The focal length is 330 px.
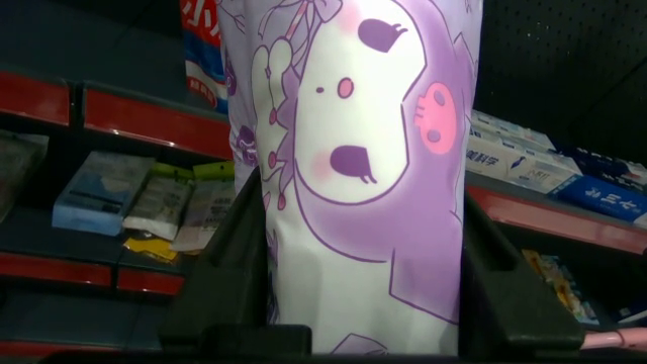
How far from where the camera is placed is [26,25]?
391 mm

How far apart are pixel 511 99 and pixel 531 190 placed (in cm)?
38.1

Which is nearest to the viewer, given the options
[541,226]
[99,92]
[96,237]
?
[99,92]

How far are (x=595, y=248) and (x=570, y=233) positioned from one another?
0.284 feet

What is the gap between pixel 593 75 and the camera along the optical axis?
75.8cm

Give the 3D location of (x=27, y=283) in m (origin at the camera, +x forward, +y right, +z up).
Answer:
(0.657, -0.552, -0.192)

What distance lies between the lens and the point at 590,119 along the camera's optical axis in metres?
0.837

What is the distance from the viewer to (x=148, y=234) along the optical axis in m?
0.700

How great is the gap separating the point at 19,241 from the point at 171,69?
49.8 centimetres

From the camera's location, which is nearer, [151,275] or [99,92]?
[99,92]

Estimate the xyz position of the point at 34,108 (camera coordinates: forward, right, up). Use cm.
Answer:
(35.6, -29.3, 7.9)

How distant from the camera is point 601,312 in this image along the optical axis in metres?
0.986

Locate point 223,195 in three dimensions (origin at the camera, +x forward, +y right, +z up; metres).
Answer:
(0.740, -0.202, -0.027)

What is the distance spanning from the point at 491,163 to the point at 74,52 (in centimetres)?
54.9

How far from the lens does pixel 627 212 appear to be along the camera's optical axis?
1.785 ft

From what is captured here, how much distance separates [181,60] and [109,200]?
401mm

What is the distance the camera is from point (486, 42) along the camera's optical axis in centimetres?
70.7

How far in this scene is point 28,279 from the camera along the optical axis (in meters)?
0.649

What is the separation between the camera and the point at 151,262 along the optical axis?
686 millimetres

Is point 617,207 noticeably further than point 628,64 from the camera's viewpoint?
No

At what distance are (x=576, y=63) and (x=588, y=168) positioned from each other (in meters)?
0.367

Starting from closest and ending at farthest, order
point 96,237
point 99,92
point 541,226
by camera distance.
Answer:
point 99,92 → point 541,226 → point 96,237

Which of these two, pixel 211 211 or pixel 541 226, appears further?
pixel 211 211
